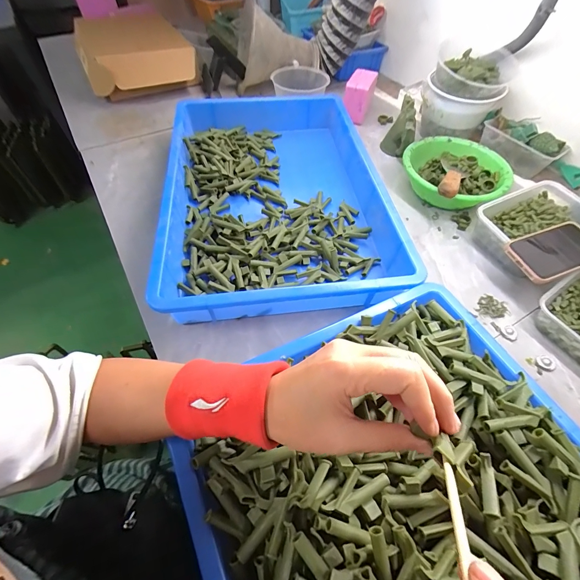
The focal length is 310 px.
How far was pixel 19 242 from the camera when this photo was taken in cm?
157.3

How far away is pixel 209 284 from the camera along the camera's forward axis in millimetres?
465

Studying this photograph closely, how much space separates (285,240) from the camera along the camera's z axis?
1.718 ft

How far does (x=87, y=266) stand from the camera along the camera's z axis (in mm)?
1504

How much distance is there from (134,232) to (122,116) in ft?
1.573

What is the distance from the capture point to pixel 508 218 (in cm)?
56.9

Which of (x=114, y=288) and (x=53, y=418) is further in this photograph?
(x=114, y=288)

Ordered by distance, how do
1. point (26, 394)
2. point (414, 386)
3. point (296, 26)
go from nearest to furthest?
1. point (414, 386)
2. point (26, 394)
3. point (296, 26)

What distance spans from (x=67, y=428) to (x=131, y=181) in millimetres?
546

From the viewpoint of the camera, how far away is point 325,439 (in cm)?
20.5

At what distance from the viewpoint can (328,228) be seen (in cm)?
56.7

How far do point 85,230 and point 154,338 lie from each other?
147.8cm

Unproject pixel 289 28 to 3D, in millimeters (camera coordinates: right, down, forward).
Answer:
(-3, -800, 942)

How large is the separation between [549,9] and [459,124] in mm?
208

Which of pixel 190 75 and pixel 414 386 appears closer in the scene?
pixel 414 386

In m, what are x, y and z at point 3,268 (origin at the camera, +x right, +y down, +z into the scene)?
(-1.391, -0.103, 1.490)

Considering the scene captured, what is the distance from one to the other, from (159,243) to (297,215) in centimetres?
24.5

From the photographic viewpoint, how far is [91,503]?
0.350 m

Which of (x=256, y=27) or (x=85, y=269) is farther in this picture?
(x=85, y=269)

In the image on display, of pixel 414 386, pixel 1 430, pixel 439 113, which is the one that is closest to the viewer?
pixel 414 386

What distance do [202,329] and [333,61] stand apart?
0.791 meters

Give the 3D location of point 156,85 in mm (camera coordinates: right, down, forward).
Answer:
(-362, -553, 830)

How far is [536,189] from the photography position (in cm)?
58.8
